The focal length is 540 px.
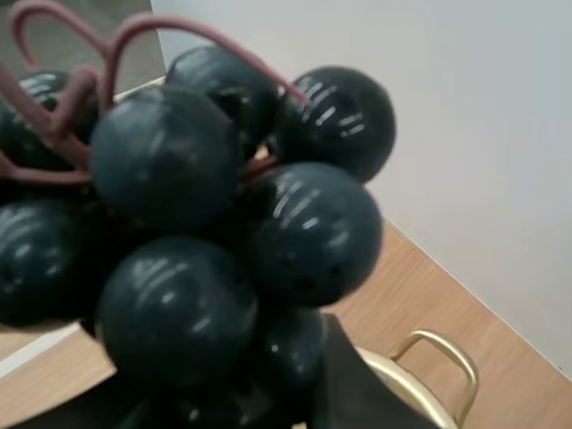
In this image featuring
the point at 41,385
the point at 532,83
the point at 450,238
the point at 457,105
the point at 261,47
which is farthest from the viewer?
the point at 261,47

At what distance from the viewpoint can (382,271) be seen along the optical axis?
1.459ft

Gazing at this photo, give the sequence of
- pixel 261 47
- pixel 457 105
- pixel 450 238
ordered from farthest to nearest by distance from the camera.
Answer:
pixel 261 47, pixel 450 238, pixel 457 105

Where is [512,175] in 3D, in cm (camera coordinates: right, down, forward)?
(14.7, -2.5, 33.7)

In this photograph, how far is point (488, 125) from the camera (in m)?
0.332

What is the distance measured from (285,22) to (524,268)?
0.922 feet

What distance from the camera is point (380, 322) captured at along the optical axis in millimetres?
416

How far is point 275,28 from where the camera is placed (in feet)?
1.551

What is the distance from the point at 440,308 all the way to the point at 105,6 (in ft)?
6.075

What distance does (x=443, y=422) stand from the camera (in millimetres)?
297

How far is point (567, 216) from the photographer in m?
0.318

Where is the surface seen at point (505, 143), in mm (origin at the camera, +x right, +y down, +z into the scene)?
(140, -45, 329)

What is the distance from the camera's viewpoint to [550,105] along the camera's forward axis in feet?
0.945

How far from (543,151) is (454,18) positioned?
0.097 m

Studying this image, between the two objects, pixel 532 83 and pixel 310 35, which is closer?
pixel 532 83

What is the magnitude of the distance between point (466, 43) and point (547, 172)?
0.093 metres

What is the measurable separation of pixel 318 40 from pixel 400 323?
238 millimetres

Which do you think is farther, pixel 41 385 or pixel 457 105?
pixel 41 385

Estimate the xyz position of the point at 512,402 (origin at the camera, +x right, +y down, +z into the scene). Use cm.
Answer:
(16.3, 13.5, 37.7)

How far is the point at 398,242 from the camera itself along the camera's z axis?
0.463 metres

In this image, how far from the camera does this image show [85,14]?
1.865 meters

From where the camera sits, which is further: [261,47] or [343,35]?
[261,47]

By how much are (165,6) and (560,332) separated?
54.3 cm
